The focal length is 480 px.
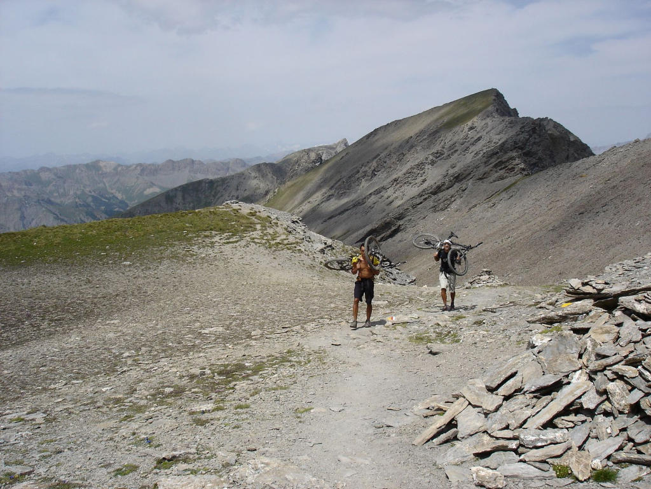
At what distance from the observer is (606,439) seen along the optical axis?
21.7ft

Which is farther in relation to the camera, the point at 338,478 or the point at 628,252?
the point at 628,252

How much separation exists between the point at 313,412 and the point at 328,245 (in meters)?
27.5

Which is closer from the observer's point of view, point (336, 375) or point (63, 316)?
point (336, 375)

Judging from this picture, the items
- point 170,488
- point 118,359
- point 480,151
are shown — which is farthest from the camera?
point 480,151

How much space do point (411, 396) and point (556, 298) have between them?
7.88m

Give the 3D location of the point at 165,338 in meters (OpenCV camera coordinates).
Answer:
(-5.51, 3.23, 16.53)

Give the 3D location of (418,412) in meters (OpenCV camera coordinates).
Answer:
(1.75, 3.18, 9.09)

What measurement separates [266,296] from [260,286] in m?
2.34

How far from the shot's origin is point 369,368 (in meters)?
12.4

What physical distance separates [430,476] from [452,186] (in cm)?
6353

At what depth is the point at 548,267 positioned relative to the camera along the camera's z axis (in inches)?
1313

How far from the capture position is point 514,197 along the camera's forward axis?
52.5 meters

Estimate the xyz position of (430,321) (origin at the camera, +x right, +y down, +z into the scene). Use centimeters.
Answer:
(358, 264, 1641)

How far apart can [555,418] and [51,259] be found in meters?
30.4

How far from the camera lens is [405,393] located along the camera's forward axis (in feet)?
33.9

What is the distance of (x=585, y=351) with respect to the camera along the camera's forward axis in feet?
26.8

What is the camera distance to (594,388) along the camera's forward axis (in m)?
7.36

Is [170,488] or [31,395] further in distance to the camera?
[31,395]

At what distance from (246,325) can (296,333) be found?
235 centimetres

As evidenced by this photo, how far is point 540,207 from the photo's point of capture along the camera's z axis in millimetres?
45562

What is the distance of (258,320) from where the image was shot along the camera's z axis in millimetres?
18344

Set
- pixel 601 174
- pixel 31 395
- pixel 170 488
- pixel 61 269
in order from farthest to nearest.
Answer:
1. pixel 601 174
2. pixel 61 269
3. pixel 31 395
4. pixel 170 488
